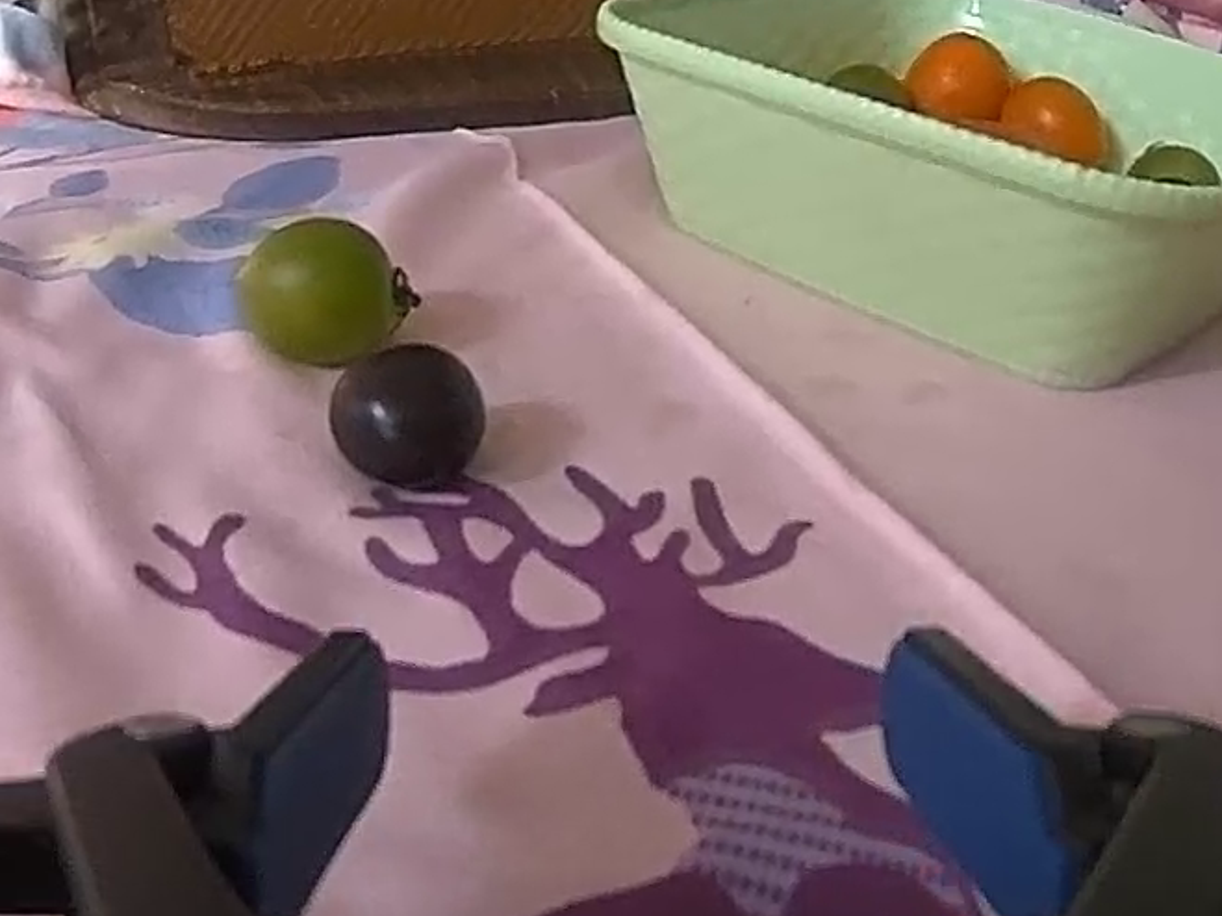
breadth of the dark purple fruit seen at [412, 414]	26 mm
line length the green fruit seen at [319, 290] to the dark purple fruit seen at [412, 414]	45 mm
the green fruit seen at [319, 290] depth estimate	259 mm
